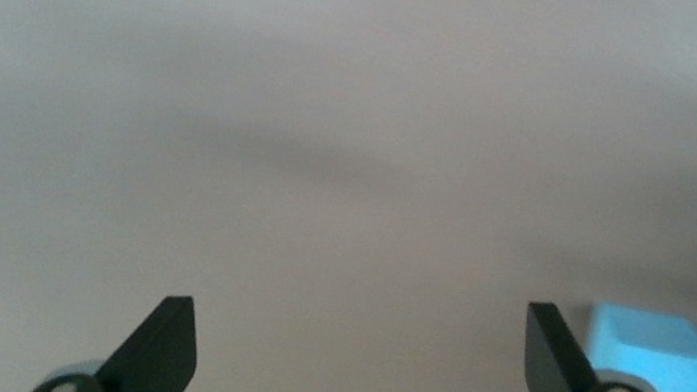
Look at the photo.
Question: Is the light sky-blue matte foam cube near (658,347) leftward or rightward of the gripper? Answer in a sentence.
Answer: In the photo, the light sky-blue matte foam cube near (658,347) is found to the right of the gripper.

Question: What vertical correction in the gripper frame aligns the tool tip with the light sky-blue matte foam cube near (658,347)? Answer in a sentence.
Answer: The gripper's vertical error to the light sky-blue matte foam cube near (658,347), expressed in its own frame, is 0.091 m down.

